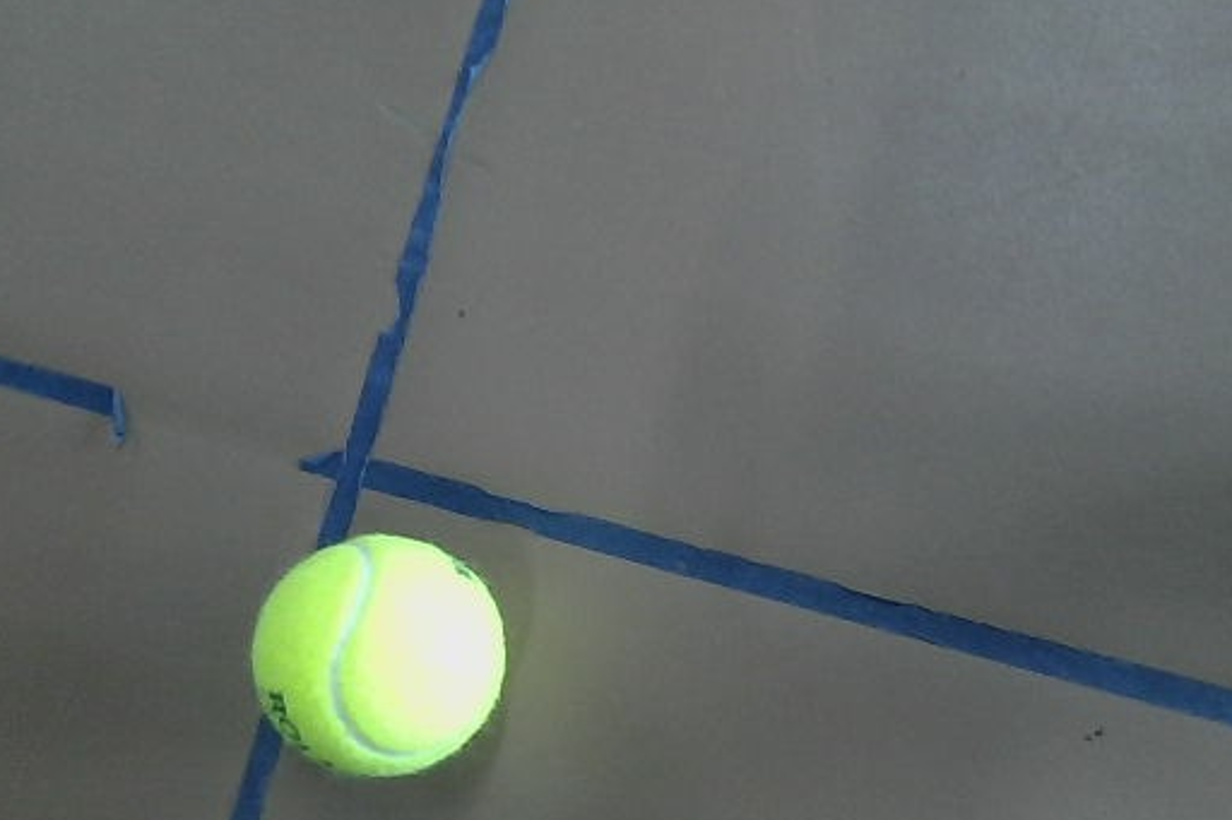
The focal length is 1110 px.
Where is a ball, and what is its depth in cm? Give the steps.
Pixel: (381, 636)
Opposite edges: (251, 655), (504, 655)
Apparent size = 504 - 251 = 253 px
True size ≈ 6.6 cm
Depth = focal length × true size / apparent size = 1110 × 6.6 / 253 = 29.0 cm
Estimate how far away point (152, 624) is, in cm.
37.1
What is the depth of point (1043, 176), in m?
0.339
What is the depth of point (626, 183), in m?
0.359
